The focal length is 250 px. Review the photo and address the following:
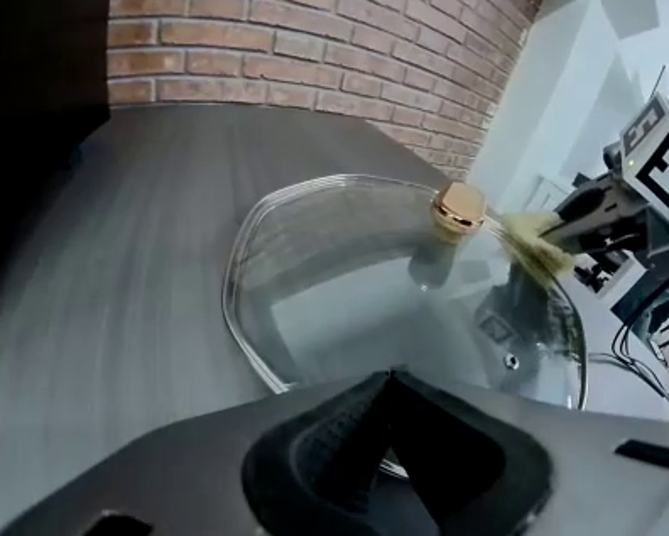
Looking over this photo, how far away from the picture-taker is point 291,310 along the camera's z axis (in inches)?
6.17

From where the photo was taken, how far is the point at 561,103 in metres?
0.589

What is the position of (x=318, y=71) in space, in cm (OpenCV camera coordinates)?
(-5.7, -46.7, 51.9)

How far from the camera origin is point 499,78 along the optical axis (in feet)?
2.157

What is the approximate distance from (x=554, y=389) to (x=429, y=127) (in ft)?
2.771

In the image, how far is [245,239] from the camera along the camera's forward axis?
19.5cm

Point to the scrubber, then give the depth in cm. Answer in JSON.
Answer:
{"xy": [533, 244], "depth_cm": 21.9}

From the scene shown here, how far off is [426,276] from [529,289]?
0.370ft

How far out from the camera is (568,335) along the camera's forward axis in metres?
0.159

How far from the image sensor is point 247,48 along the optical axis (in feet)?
1.428

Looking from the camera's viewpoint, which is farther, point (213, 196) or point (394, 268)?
point (213, 196)

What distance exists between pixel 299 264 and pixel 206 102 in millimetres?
540

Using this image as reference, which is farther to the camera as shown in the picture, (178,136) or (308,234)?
(178,136)

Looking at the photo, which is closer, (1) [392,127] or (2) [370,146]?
(2) [370,146]

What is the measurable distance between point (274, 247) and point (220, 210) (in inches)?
2.78

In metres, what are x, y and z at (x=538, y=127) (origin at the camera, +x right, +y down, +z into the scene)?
(0.707, -0.501, 0.642)

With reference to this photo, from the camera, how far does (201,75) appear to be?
44.4 cm

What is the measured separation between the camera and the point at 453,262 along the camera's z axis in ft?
0.711

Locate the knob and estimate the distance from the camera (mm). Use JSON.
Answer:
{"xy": [456, 210], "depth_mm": 140}
